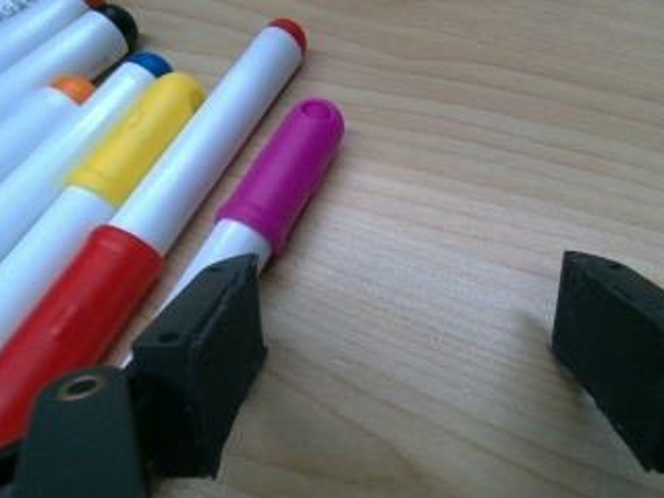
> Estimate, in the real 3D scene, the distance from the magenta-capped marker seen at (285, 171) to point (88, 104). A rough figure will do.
6 cm
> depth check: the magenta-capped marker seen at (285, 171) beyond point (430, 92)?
nope
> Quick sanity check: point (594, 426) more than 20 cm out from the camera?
nope
